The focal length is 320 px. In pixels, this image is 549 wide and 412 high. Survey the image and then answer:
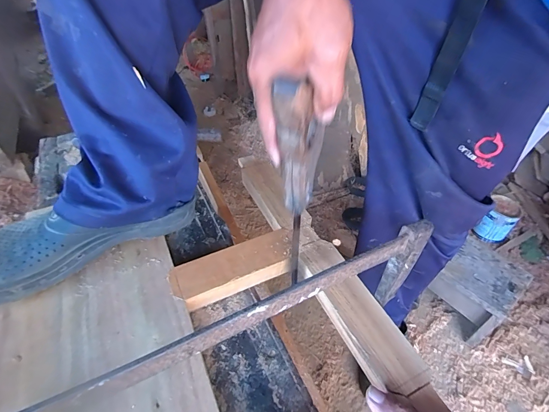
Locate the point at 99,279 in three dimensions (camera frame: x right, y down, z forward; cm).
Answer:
(-21.2, 8.9, 38.5)

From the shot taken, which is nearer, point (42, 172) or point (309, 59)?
point (309, 59)

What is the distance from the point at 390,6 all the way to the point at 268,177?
28.7 centimetres

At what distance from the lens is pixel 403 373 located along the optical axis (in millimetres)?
313

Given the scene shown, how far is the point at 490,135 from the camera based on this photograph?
40.1 centimetres

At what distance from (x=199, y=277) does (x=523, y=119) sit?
0.432m

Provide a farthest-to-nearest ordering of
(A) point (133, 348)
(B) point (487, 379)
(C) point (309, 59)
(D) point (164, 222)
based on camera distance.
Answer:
(B) point (487, 379) → (D) point (164, 222) → (A) point (133, 348) → (C) point (309, 59)

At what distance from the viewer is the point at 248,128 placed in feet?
5.057

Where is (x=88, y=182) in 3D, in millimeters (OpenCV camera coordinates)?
(-207, -27, 354)

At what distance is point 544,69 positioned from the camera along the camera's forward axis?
1.102 ft

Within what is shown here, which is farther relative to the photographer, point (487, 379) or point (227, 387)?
point (487, 379)

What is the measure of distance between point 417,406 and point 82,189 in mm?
411

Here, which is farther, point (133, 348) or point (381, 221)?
point (381, 221)

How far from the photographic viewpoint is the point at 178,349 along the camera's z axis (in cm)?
21.5

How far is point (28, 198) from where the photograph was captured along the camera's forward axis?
1.134m

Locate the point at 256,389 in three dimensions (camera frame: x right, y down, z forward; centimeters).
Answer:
(-1.9, 19.1, 33.0)

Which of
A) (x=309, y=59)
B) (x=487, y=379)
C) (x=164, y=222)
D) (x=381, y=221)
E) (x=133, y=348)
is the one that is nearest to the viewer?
(x=309, y=59)

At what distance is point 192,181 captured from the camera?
0.426m

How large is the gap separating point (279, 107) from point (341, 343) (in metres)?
0.768

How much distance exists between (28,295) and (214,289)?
0.684ft

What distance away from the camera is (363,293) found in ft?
1.239

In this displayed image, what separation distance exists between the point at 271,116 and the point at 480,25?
24.3 cm

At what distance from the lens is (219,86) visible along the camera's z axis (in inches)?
74.82
